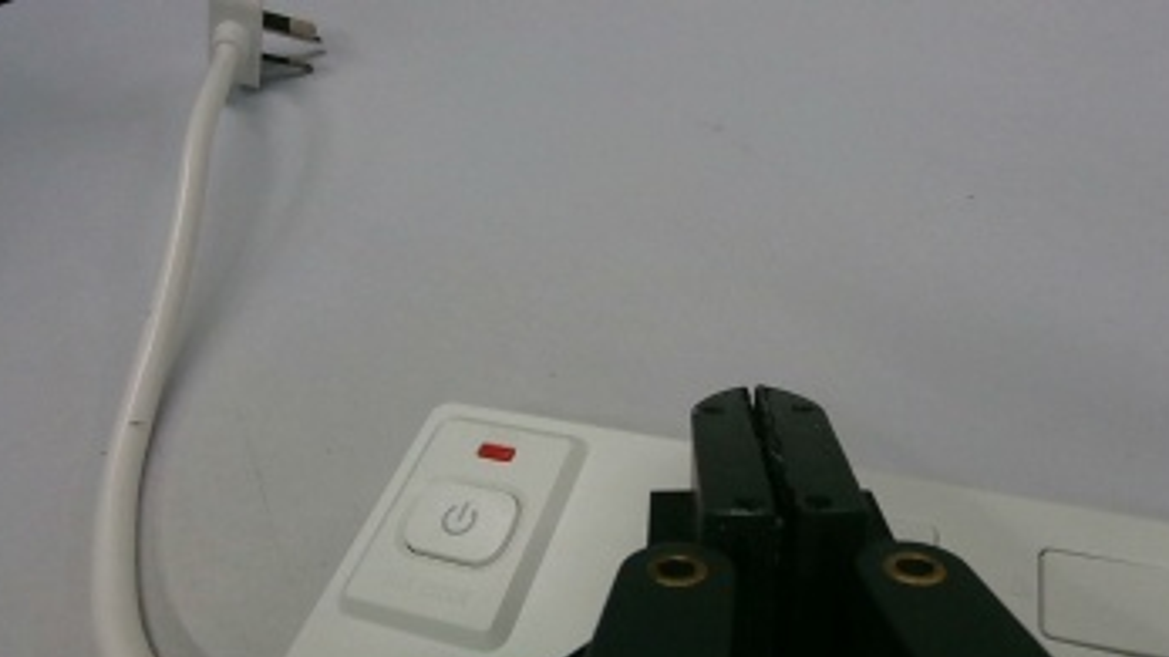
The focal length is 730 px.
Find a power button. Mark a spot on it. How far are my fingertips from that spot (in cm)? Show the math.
Where the fingertips would meet: at (746, 460), depth ~ 11.2 cm
Power button: at (459, 523), depth ~ 11.6 cm
Ahead = object depth - fingertip depth = 11.6 - 11.2 = 0.4 cm
Right of the fingertips ~ -4.5 cm
Down from the fingertips ~ 1.0 cm
Distance = sqrt(ahead**2 + right**2 + down**2) = sqrt(0.4**2 + (-4.5)**2 + 1.0**2) = 4.6 cm
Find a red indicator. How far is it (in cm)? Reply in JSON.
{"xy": [500, 453], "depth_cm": 12.4}
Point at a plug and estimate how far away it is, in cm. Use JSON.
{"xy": [277, 65], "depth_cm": 27.9}
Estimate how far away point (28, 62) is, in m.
0.314
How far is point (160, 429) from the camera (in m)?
0.172
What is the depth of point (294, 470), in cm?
16.1
